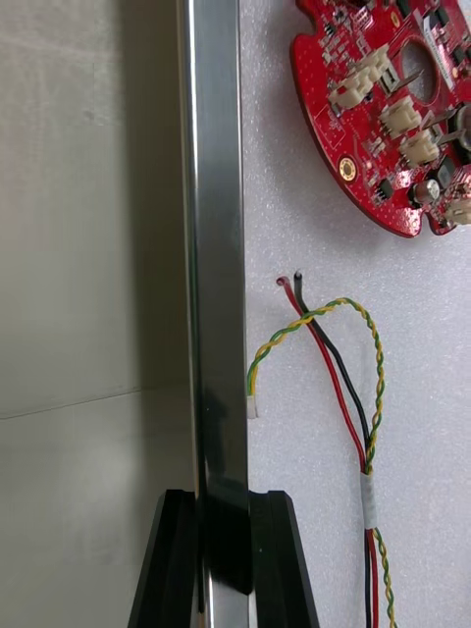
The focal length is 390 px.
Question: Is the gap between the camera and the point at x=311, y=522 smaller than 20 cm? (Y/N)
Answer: Y

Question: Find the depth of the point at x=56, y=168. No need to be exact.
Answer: 10 cm

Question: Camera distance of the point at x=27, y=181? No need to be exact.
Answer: 10 cm

